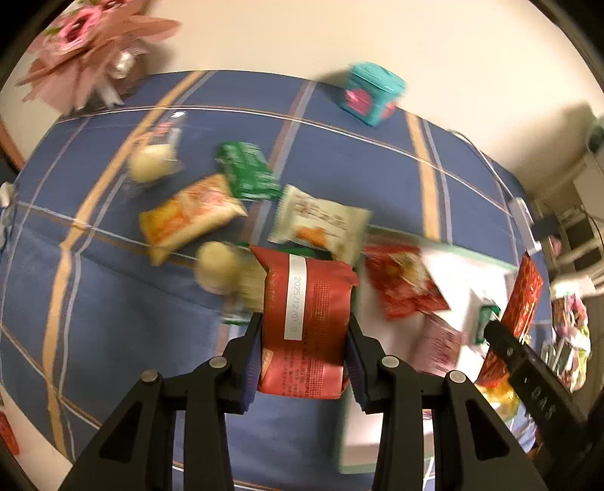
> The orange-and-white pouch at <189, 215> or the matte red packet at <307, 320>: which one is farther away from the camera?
The orange-and-white pouch
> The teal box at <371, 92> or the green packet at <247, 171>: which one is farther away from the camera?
The teal box
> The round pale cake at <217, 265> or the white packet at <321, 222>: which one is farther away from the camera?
The white packet
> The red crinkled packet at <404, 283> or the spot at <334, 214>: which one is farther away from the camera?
The spot at <334, 214>
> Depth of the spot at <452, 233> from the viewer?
26.5 centimeters
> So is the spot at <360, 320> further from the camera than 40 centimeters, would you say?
No
